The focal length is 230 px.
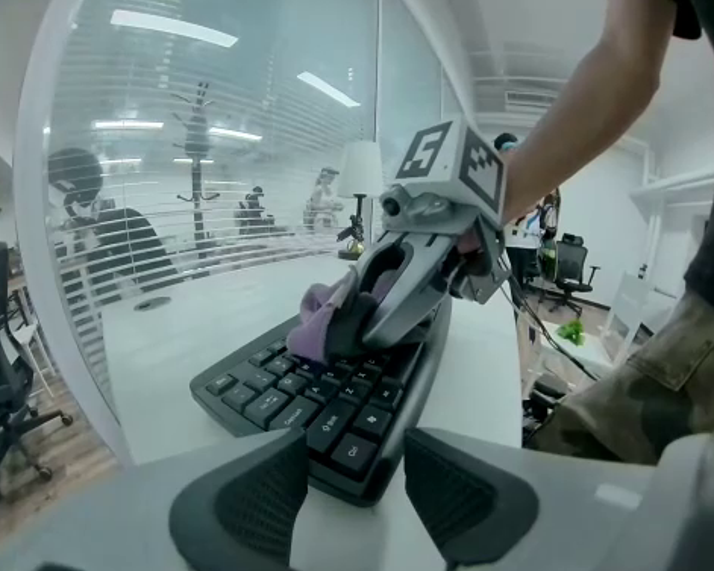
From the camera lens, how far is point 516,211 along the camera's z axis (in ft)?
0.641

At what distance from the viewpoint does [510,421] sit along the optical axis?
138 mm

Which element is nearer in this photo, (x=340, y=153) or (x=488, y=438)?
(x=488, y=438)

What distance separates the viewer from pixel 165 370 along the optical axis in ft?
0.560

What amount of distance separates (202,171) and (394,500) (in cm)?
65.8

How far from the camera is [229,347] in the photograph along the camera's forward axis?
0.725ft

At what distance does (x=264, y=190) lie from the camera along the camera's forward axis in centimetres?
61.2

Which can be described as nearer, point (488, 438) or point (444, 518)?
point (444, 518)

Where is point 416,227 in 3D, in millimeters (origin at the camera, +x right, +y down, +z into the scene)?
(50, -50, 193)

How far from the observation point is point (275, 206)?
65.4 cm

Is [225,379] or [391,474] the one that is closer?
[391,474]

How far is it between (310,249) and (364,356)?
67.1cm

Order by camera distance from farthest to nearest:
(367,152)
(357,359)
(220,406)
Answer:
(367,152)
(357,359)
(220,406)

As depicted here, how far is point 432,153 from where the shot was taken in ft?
0.548

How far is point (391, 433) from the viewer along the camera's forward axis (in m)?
0.111

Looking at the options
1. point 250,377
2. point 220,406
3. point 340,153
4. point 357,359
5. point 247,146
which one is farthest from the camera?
point 340,153

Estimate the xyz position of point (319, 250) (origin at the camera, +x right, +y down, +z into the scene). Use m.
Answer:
(-0.138, -0.129, 0.836)

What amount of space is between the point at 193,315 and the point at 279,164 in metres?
0.530

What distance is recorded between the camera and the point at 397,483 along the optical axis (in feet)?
0.315

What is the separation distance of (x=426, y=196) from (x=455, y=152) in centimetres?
4.3

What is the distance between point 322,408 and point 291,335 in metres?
0.061

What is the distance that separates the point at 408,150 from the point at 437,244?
10.2 centimetres

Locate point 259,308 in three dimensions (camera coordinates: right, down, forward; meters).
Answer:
(-0.147, 0.032, 0.330)
